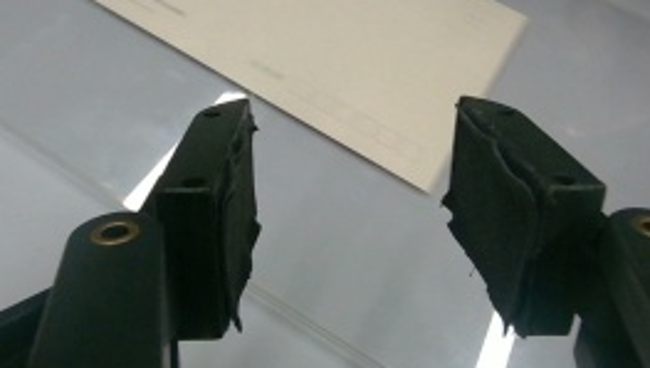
distance from the point at (87, 1) to the card at (315, 11)? Roughly is fine. Answer in a sentence. Measured point to point, the point at (87, 1) and the card at (315, 11) are 10 cm apart.
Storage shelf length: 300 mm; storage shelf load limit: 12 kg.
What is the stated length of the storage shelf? 300 mm.
What's the camera depth reading for the point at (552, 122)? Roughly is fine. Answer in a sentence. From the lens, the point at (552, 122) is about 24 cm away.
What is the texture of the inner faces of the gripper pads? The inner faces appear rough and worn, with ragged, peeling edges.
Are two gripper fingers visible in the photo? Yes, two gripper fingers are visible, one on each side.
please estimate depth for the card at (315, 11)
Roughly is fine. Answer in a sentence. As far as I can tell, the card at (315, 11) is 26 cm from the camera.
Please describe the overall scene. Two dark gripper fingers with worn pads extend into view above a smooth grey surface. A flat, cream-coloured sheet resembling card or paper lies beyond them, and bright white reflections or strips are visible on the surface.
